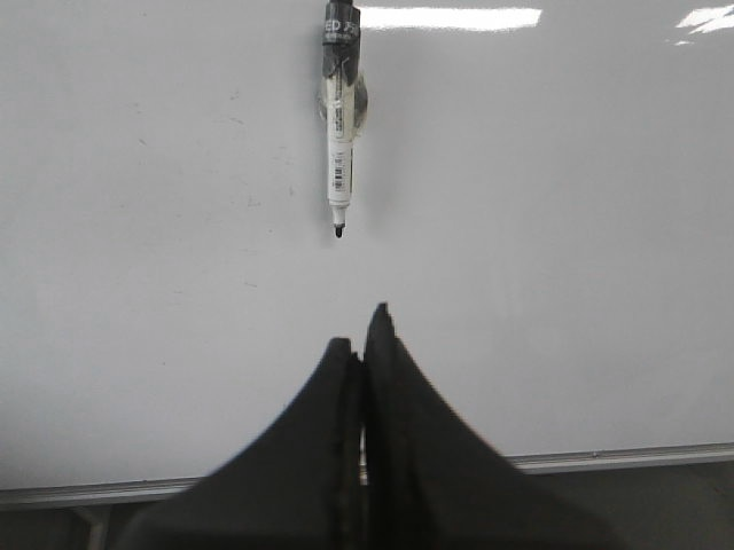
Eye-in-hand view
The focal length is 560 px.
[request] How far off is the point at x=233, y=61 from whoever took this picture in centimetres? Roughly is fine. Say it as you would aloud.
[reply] thirty-three centimetres
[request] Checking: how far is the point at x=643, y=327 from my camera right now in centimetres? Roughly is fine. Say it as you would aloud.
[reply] forty-two centimetres
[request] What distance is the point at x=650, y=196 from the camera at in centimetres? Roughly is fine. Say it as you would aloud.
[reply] thirty-eight centimetres
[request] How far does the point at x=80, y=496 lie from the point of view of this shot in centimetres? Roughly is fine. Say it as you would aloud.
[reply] forty-two centimetres
